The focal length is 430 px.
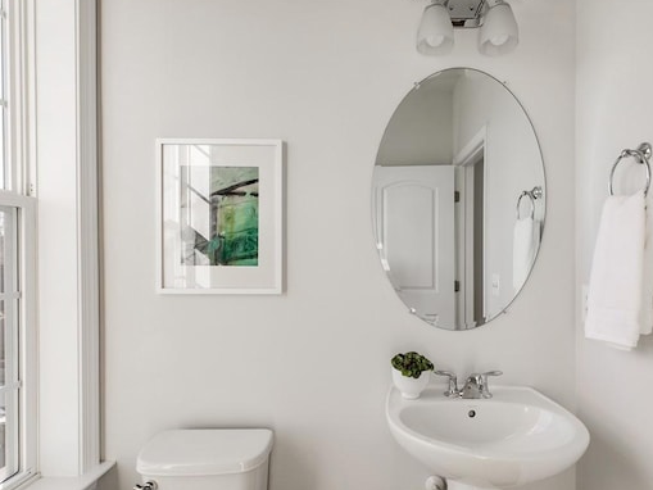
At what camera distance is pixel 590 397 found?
4.54 ft

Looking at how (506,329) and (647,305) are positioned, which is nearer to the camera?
(647,305)

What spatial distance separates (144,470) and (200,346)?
0.40 metres

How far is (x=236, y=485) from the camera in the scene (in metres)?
1.28

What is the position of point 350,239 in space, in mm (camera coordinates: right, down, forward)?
(88, -19, 1508)

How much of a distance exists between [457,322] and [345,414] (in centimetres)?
51

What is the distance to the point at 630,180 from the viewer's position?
1.20m

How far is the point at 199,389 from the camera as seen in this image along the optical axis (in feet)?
4.99

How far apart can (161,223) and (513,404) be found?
4.35 feet

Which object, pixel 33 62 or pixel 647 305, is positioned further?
pixel 33 62

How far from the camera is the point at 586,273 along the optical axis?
1414mm

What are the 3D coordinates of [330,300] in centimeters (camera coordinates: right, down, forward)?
(2, 20, 151)

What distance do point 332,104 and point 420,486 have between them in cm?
137

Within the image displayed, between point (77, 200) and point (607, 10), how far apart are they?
1.79 metres

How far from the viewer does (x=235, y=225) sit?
1.51 metres

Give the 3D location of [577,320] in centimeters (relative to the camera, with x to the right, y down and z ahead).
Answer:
(88, 26, 146)

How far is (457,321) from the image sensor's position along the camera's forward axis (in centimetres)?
148

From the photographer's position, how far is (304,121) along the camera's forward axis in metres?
1.52

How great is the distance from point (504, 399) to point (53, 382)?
4.87 ft

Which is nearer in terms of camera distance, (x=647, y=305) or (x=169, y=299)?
(x=647, y=305)

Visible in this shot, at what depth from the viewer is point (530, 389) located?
146cm
